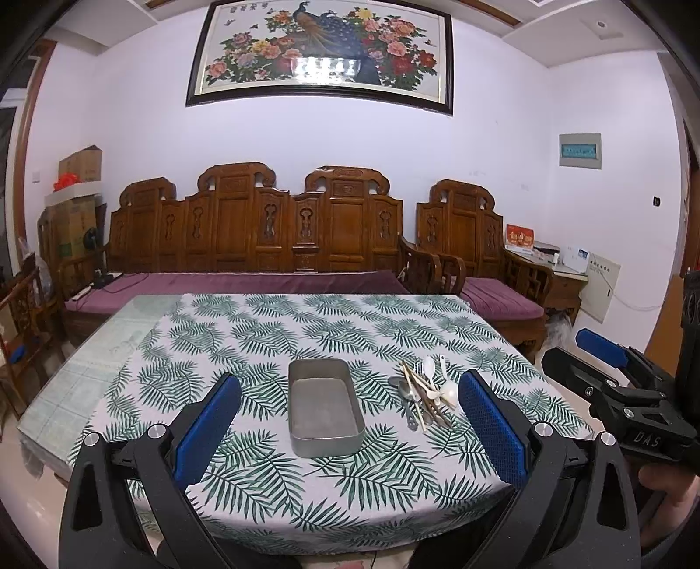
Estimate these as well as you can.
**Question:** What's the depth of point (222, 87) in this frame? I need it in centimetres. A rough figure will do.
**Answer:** 121 cm or so.

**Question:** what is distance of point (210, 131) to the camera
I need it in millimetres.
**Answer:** About 1337 mm from the camera.

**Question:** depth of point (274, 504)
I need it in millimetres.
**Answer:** 292 mm, roughly.

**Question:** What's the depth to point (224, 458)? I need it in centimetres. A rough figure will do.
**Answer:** Roughly 35 cm from the viewpoint.

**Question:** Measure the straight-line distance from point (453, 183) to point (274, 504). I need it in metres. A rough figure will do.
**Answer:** My estimate is 1.90 m.

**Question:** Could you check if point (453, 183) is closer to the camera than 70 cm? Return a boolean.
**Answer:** false

